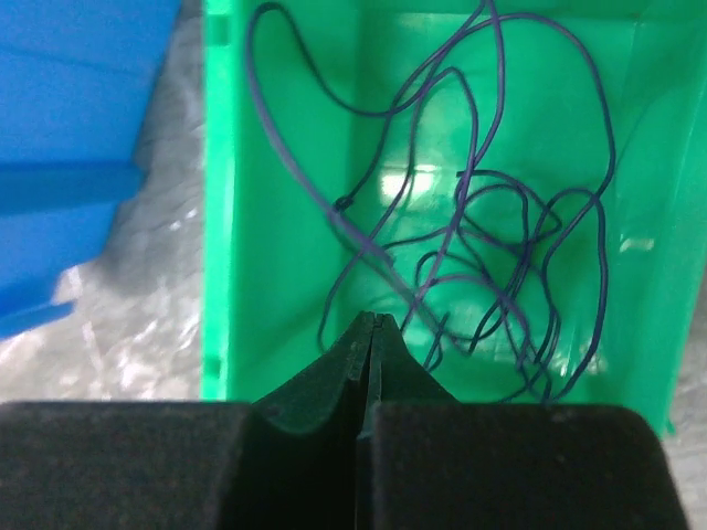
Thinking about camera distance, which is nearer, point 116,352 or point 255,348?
point 255,348

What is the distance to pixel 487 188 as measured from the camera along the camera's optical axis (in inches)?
6.96

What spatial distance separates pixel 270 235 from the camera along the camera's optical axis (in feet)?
0.463

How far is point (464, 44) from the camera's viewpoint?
170 mm

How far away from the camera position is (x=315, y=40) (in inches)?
5.76

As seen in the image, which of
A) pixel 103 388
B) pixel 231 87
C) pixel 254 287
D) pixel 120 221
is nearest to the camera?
pixel 231 87

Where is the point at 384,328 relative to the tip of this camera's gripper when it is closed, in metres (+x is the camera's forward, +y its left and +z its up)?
(-0.024, -0.002, 0.001)

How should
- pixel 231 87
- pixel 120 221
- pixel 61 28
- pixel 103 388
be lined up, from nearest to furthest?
1. pixel 231 87
2. pixel 61 28
3. pixel 120 221
4. pixel 103 388

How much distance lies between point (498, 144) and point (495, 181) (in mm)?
14

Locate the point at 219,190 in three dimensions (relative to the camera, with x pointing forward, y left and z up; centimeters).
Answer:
(12.7, 3.4, 1.9)

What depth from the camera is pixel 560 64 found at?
16.0cm

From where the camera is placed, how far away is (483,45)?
16.8cm

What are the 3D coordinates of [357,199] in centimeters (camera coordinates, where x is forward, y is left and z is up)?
(19.3, -0.2, 2.6)

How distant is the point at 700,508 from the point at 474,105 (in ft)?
0.597

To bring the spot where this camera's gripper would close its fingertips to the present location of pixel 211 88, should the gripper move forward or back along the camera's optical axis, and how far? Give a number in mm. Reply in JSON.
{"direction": "back", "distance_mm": 28}

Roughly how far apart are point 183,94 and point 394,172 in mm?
102

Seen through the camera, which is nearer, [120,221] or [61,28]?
[61,28]

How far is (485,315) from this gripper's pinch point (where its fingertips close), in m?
0.059

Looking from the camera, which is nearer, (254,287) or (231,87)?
(231,87)

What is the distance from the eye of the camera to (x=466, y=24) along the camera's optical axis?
0.544ft

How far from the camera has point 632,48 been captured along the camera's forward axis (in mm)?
150

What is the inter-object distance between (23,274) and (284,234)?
0.411 feet

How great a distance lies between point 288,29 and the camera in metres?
0.132

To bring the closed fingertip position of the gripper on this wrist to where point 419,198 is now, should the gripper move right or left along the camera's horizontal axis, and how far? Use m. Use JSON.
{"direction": "right", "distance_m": 0.019}

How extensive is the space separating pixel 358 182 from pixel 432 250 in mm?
39

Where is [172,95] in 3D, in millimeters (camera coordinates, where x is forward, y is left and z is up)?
(217, 79, 75)

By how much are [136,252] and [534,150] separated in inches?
7.44
